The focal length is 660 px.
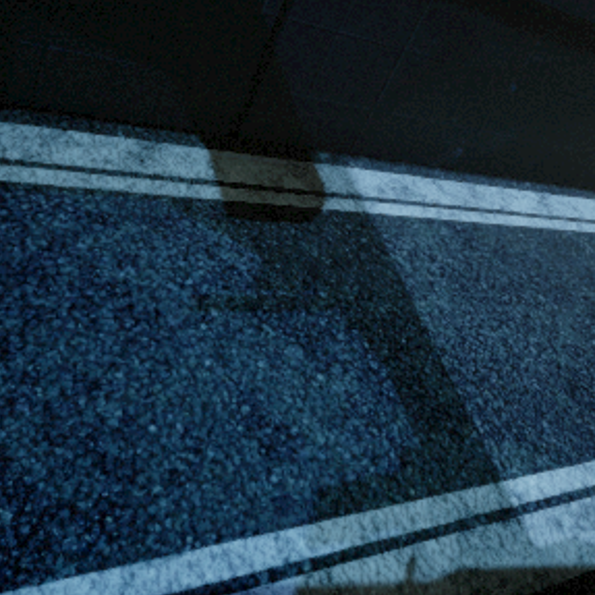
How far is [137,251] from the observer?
5.16m

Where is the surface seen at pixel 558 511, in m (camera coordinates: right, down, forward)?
(1.92, 1.53, 4.92)

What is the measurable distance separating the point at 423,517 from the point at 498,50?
4.56m

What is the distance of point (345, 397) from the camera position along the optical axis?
4.94m

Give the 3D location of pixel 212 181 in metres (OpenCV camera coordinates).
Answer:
(-0.73, -1.05, 6.00)

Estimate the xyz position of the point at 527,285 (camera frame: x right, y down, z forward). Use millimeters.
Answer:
(2406, -128, 6714)

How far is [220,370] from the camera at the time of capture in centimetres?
473

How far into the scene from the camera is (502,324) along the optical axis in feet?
20.1

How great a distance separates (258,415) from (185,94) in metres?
2.98

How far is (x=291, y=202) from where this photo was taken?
6208 millimetres

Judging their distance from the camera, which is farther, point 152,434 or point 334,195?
point 334,195

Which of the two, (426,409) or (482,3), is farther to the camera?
(482,3)

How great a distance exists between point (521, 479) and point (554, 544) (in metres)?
0.47

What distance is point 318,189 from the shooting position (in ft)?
21.3

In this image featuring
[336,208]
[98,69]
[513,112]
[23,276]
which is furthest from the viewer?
[513,112]

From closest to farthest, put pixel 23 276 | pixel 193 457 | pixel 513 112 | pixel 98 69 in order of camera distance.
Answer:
pixel 193 457, pixel 23 276, pixel 98 69, pixel 513 112

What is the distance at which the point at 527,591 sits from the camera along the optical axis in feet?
14.6

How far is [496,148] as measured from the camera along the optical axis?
7.59m

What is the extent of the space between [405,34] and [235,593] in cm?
471

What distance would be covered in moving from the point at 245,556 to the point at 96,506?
0.83 m

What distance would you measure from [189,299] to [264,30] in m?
2.42

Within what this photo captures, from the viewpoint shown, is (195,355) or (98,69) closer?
(195,355)

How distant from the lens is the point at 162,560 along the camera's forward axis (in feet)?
12.6
